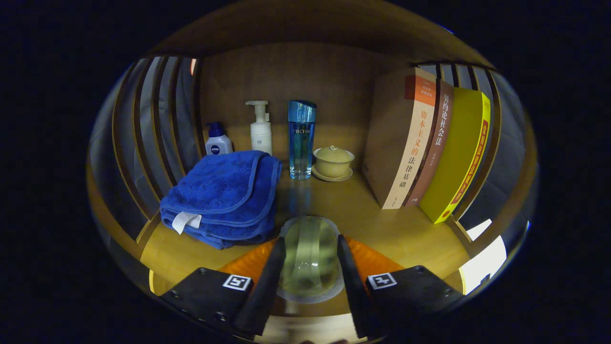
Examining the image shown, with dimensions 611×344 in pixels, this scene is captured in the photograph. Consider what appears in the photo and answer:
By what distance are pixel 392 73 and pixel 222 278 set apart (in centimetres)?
37.0

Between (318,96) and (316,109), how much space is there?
37 mm

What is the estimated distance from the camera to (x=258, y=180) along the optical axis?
0.211 m

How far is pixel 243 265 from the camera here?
0.086 meters

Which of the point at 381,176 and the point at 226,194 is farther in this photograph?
the point at 381,176

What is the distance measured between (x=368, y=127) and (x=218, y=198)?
36.3 cm

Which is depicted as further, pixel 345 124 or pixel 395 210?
pixel 345 124

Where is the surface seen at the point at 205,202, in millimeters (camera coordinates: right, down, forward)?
(-140, 37, 172)

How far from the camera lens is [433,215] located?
22.2 cm

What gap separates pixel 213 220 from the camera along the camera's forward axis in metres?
0.163

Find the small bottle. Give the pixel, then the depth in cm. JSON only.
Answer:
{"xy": [218, 144], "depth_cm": 32.0}

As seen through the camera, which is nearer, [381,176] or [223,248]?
[223,248]

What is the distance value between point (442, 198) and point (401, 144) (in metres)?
0.141

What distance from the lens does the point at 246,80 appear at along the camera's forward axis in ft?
0.918

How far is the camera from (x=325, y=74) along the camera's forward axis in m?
0.287

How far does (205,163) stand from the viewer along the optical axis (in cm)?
24.0

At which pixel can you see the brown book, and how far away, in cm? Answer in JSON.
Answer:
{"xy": [436, 144], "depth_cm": 19.1}

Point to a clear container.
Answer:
[310,248]

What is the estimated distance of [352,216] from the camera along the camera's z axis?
0.821 feet

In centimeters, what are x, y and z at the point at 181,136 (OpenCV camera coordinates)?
(-29.8, -11.0, 25.9)

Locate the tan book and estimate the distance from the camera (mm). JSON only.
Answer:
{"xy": [398, 144], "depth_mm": 217}
